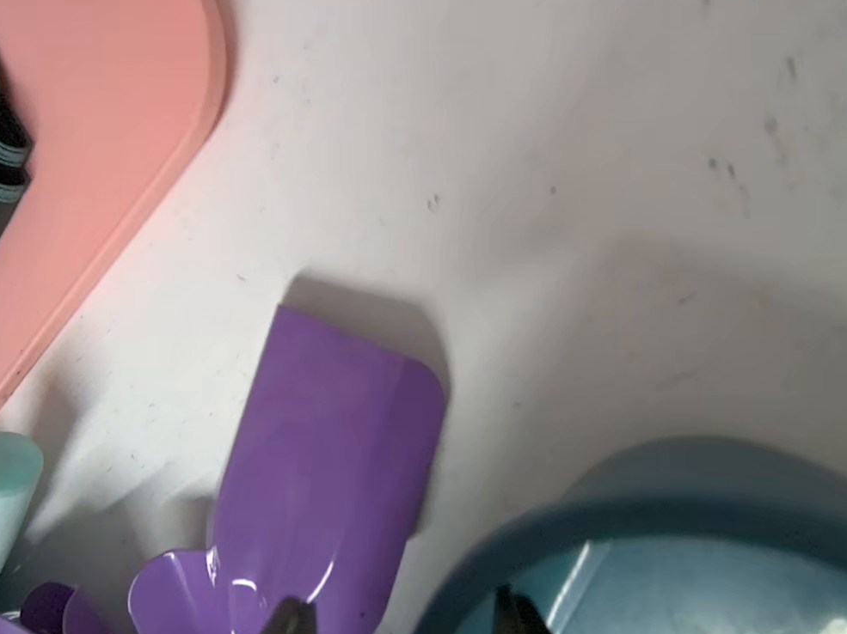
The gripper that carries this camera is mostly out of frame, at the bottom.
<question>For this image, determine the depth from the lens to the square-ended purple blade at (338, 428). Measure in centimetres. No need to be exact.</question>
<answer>15 centimetres</answer>
